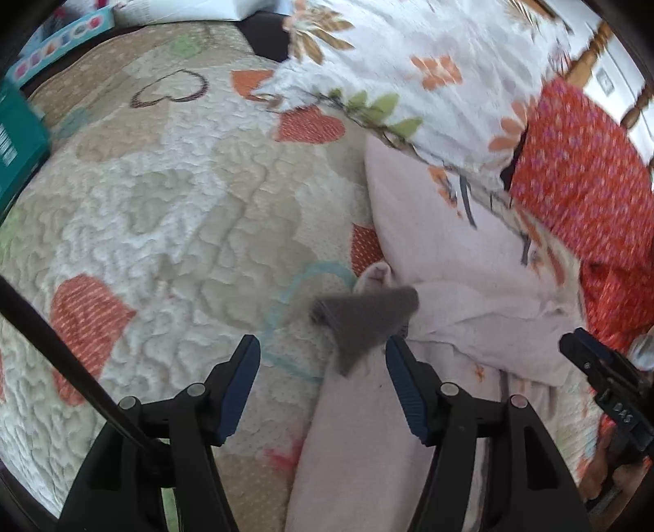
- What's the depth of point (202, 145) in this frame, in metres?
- Approx. 0.206 m
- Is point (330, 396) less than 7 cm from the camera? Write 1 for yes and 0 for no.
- 0
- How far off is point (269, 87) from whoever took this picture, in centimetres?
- Approx. 25.6 cm
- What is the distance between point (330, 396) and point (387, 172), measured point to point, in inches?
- Approx. 8.9 in
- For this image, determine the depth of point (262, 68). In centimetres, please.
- Approx. 29.9 cm
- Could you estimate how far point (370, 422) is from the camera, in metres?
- Approx. 0.159 m
